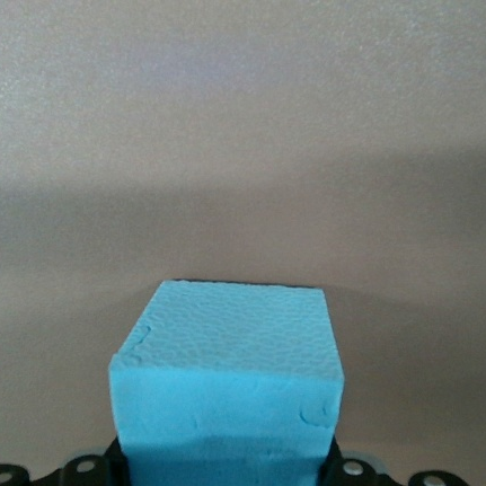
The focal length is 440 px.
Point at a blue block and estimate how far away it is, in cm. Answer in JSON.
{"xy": [226, 372], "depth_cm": 10.5}
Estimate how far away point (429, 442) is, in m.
0.19
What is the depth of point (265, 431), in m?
0.11
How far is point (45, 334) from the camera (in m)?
0.17
